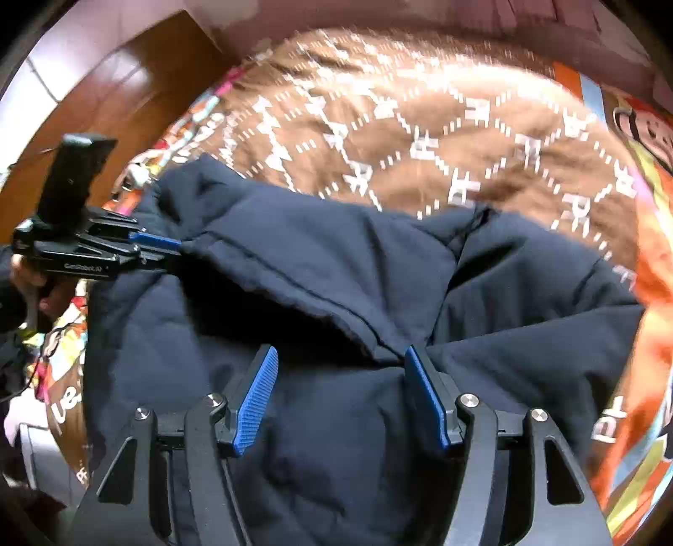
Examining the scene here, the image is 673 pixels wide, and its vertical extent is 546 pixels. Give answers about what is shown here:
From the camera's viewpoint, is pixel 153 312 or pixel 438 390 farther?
pixel 153 312

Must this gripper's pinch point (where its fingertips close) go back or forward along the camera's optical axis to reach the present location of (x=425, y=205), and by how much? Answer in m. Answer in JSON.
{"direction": "forward", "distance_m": 0.046}

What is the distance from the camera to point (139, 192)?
43.0 centimetres

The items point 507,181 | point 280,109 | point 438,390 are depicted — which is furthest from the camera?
point 280,109

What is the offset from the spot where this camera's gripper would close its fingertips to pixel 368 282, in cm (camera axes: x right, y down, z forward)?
(1.5, -3.7, 1.0)

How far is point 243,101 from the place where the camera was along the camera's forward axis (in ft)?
1.389

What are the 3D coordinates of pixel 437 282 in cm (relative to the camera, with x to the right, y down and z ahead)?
(5.7, 0.0, 14.0)

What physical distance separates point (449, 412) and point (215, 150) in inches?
14.68

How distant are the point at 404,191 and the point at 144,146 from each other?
0.989 meters

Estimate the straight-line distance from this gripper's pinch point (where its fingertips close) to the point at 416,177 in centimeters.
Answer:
14.4

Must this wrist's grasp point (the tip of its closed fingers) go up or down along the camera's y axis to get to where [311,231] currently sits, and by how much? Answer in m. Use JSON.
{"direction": "up", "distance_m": 0.066}

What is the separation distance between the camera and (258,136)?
26.3cm

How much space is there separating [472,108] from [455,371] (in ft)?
0.699

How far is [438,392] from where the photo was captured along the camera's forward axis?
0.078 metres

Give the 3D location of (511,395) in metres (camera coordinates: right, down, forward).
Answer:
(0.078, 0.051, 0.089)

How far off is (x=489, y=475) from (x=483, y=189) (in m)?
0.173

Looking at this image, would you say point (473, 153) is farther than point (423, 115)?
No

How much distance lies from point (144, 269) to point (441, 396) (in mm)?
226

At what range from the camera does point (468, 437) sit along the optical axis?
5.6 cm

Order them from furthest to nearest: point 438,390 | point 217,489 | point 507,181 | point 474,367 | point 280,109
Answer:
point 280,109, point 507,181, point 474,367, point 438,390, point 217,489

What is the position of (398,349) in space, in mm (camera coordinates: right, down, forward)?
(31, 34, 128)

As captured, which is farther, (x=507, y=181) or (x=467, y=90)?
(x=467, y=90)

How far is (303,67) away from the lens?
1.271 feet

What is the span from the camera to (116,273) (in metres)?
0.156

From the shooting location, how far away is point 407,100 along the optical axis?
0.201m

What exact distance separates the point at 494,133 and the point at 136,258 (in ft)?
1.023

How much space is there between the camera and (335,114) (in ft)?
0.775
